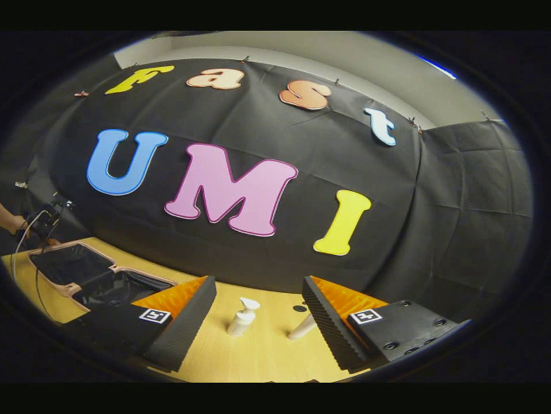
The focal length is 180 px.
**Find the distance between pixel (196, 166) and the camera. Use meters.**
0.485

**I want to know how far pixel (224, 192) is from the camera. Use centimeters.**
51.8

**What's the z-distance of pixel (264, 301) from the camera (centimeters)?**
58.0

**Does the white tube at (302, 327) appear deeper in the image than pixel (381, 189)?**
no

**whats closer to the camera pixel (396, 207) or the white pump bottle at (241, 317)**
white pump bottle at (241, 317)

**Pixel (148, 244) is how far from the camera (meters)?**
0.508

